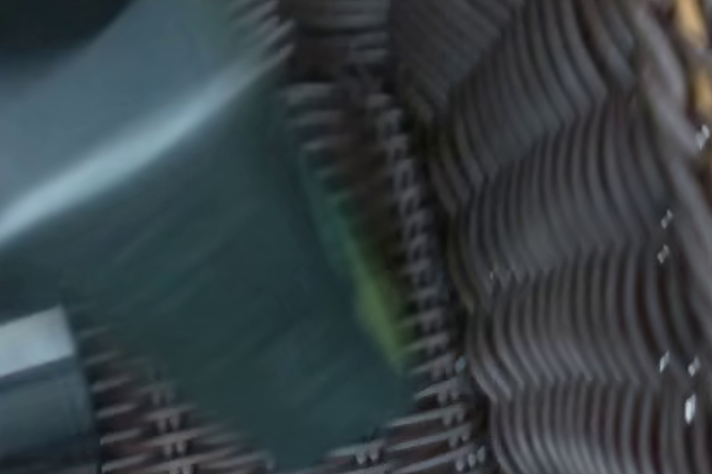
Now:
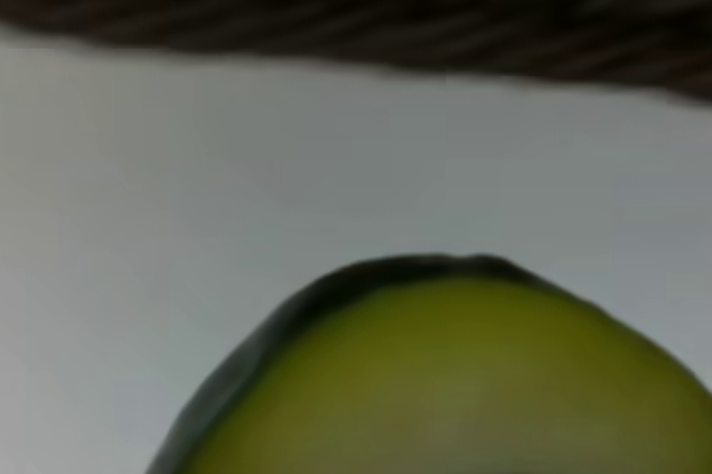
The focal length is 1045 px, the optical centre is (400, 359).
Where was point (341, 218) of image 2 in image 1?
out of view
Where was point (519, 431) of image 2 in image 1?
out of view
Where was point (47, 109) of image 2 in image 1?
out of view
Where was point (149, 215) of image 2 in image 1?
out of view
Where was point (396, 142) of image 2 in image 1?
out of view
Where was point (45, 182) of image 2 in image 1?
out of view
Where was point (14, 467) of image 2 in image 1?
out of view
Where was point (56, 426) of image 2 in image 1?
out of view
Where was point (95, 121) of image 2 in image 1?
out of view
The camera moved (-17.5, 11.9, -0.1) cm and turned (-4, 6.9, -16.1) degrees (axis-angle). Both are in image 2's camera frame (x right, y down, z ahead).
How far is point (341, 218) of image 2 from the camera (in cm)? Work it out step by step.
In image 1: out of view, so can't triangulate
Depth by eye ≈ 24.2 cm
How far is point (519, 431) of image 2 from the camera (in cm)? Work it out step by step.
In image 1: out of view, so can't triangulate
Depth by eye ≈ 8.4 cm
